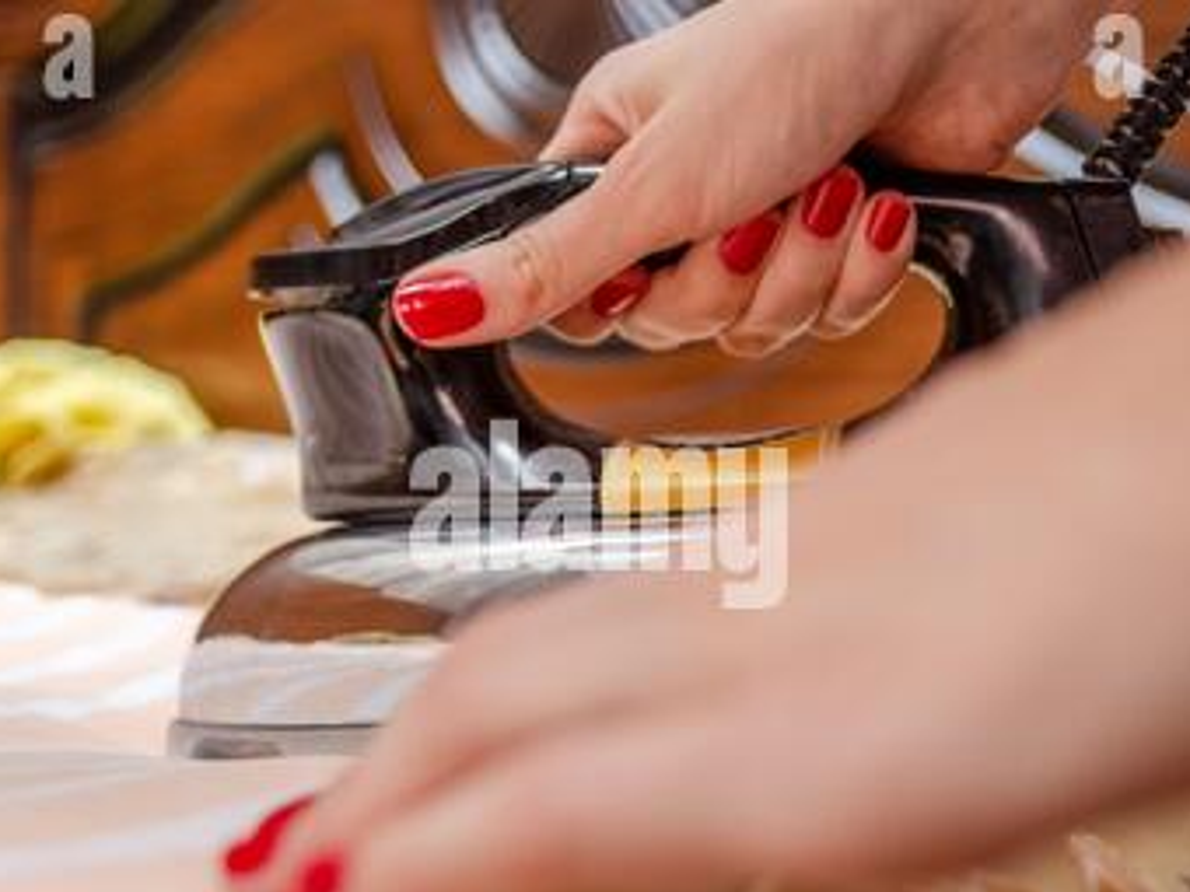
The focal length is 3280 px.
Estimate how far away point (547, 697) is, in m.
0.436
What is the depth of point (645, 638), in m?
0.433
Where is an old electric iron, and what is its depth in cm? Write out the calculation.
Location: (481, 411)
Edges: (187, 662), (1125, 187)
Size in pixels = sqrt((1125 - 187)**2 + (662 - 187)**2) = 1051 px
Real size ~ 22.7 cm
Distance = focal length * real size / size in pixels = 3280 * 22.7 / 1051 = 70.8 cm
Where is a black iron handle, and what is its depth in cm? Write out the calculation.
Location: (481, 386)
Edges: (278, 372), (1139, 218)
Size in pixels = sqrt((1139 - 278)**2 + (372 - 218)**2) = 875 px
Real size ~ 19.2 cm
Distance = focal length * real size / size in pixels = 3280 * 19.2 / 875 = 72.0 cm
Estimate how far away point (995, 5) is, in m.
0.790
